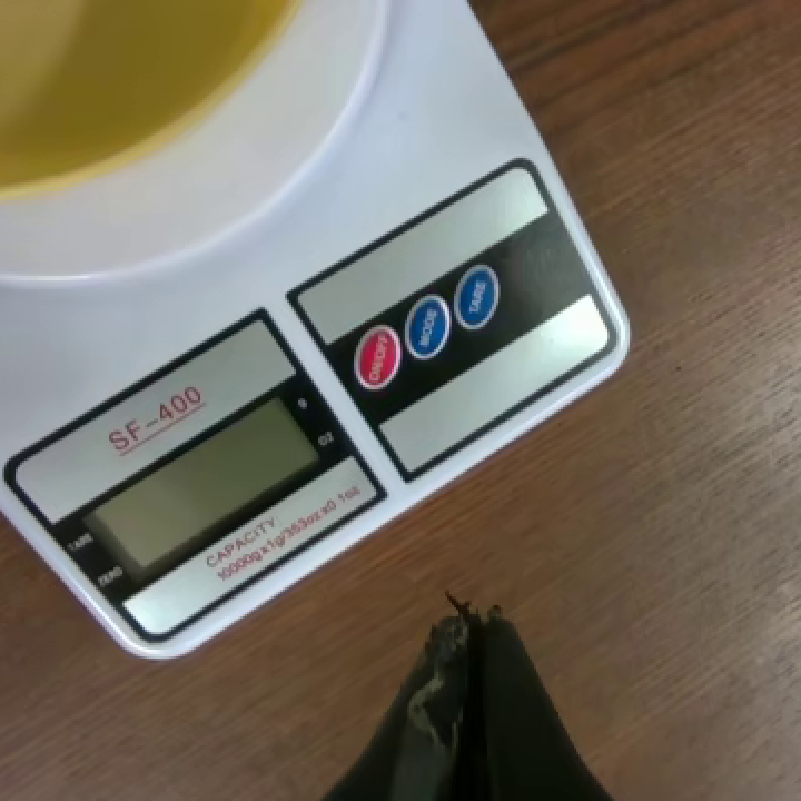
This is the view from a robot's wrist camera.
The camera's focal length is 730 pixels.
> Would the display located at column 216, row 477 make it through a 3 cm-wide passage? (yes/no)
Yes.
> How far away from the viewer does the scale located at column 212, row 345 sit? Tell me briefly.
It's roughly 16.6 cm from the lens.
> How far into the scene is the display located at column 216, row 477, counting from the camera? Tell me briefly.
I'd say 17.3 cm.
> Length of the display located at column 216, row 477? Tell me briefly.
Around 5.1 cm, longest side.
